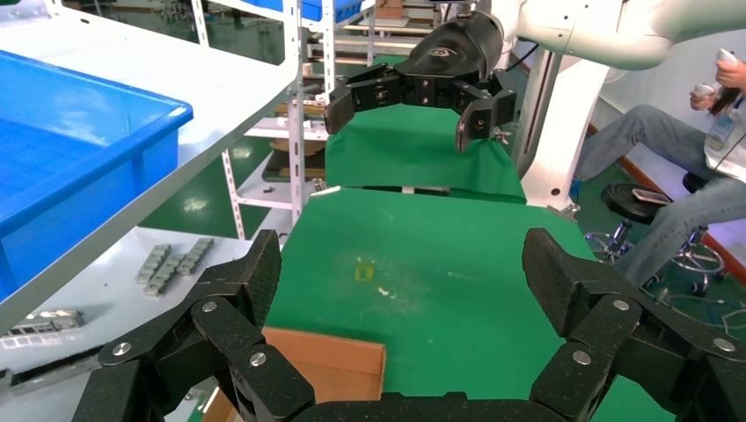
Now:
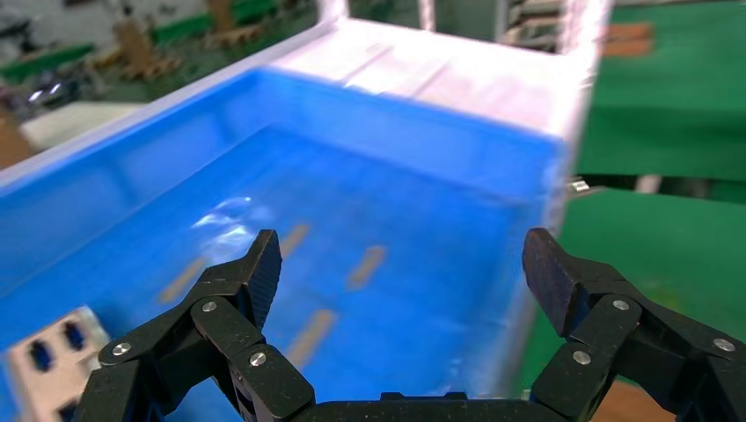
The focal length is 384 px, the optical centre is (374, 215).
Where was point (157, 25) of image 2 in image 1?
out of view
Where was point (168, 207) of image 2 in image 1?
out of view
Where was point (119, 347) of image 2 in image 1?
on the gripper
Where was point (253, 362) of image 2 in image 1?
on the gripper
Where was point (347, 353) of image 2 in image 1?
out of view
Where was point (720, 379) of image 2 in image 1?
on the gripper
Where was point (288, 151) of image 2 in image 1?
out of view
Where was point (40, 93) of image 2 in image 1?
out of view
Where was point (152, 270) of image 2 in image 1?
out of view
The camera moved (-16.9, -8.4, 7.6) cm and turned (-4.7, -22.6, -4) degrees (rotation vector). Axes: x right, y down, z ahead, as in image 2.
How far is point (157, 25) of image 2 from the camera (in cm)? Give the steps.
Match in image 1: out of view, so can't triangulate
Estimated depth ≈ 341.2 cm
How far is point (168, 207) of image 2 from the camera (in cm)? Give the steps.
Match in image 1: out of view, so can't triangulate
Estimated depth ≈ 36.2 cm
